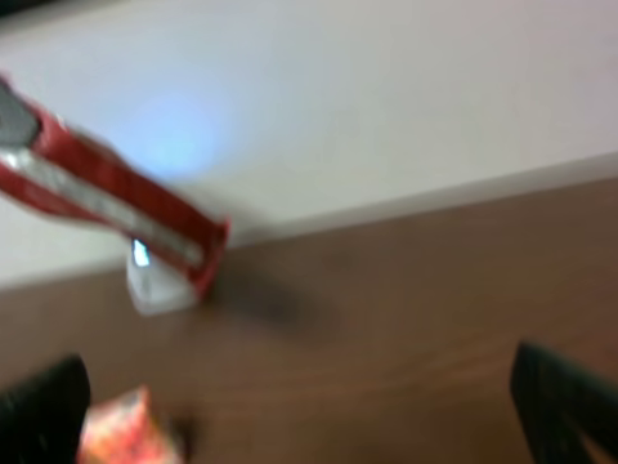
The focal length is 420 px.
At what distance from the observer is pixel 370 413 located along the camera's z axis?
13.27 inches

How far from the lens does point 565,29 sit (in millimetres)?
545

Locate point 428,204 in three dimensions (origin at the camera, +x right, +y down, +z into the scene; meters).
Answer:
(0.173, -0.040, 0.615)

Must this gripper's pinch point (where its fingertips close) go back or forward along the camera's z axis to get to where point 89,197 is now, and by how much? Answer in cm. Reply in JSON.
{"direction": "forward", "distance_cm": 9.0}

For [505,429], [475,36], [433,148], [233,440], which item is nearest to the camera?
[505,429]

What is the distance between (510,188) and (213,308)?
0.441 meters

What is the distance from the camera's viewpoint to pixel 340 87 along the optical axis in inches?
22.34

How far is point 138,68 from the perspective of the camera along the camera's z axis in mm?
550

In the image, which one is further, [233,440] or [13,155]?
[233,440]

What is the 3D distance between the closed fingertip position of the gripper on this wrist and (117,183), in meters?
0.141

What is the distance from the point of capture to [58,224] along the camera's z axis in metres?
0.667

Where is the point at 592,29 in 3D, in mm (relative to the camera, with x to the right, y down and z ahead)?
(365, -261, 546)

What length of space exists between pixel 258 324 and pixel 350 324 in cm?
10.4

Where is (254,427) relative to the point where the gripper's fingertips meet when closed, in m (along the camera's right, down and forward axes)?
(-0.042, 0.128, 0.252)

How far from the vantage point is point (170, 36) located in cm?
53.1

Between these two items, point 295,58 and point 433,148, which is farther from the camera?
point 433,148

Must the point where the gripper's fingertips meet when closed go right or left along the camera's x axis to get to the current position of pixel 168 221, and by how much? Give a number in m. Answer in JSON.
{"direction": "left", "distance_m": 0.068}

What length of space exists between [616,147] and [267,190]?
20.17 inches

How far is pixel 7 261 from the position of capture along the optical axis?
0.701 metres

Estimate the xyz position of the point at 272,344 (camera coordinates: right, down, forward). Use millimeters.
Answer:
(-38, 116, 429)

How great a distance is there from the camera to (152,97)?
1.862 ft

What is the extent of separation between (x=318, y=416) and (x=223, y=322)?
0.178 m

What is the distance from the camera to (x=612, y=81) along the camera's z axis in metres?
0.575

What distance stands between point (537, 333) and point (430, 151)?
0.319 metres

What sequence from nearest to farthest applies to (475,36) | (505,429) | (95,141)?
(95,141) < (505,429) < (475,36)

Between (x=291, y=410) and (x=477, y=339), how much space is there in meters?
0.176

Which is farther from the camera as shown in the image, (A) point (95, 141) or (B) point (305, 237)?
(B) point (305, 237)
